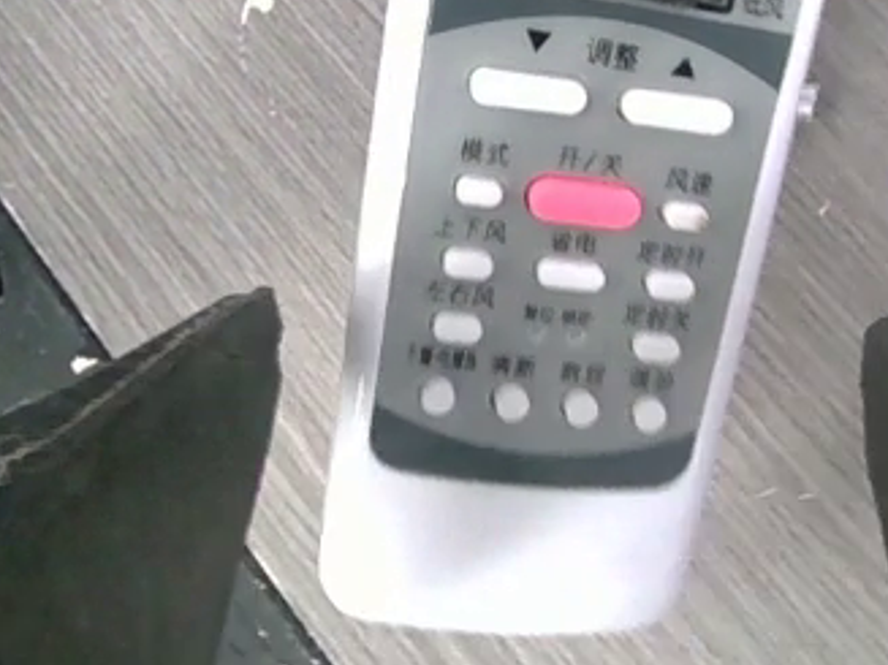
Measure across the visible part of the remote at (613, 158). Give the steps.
Actual size ≈ 5.2 cm
Edge pixels: (375, 103), (774, 196)
Size in pixels = √((774 - 375)² + (196 - 103)²) = 410 px
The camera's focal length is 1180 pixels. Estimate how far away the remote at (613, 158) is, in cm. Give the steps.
Distance = focal length × actual size / size in pixels = 1180 × 5.2 / 410 = 15.0 cm
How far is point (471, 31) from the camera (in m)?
0.139
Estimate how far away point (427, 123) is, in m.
0.141
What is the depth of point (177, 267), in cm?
32.8
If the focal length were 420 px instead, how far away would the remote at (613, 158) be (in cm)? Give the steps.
Distance = focal length × actual size / size in pixels = 420 × 5.2 / 410 = 5.3 cm
